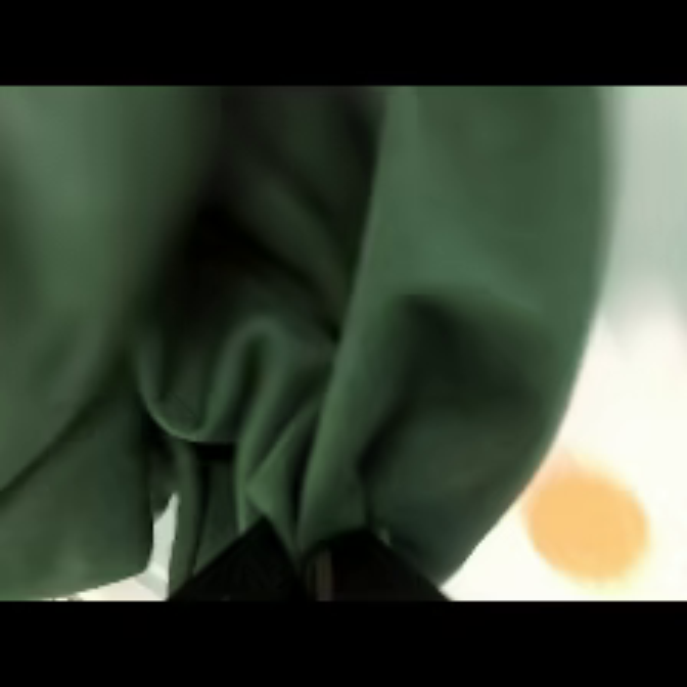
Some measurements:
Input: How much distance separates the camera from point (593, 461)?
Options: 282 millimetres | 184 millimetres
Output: 184 millimetres
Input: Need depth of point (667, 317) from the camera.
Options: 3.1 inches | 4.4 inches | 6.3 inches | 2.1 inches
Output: 6.3 inches
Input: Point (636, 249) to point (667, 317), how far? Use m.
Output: 0.017 metres
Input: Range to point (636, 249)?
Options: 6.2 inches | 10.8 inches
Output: 6.2 inches
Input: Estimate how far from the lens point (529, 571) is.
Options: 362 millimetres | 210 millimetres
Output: 210 millimetres
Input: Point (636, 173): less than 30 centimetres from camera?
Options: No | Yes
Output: Yes
